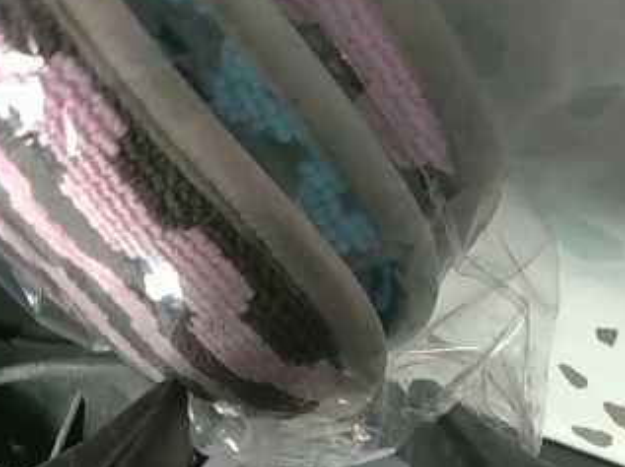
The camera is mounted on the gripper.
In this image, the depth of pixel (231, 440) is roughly 14.1 centimetres.
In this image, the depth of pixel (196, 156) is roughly 9.6 centimetres.
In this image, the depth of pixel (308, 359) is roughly 10.9 centimetres.
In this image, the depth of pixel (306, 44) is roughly 9.9 centimetres.
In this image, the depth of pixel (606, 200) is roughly 14.2 centimetres.
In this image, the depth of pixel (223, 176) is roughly 9.7 centimetres.
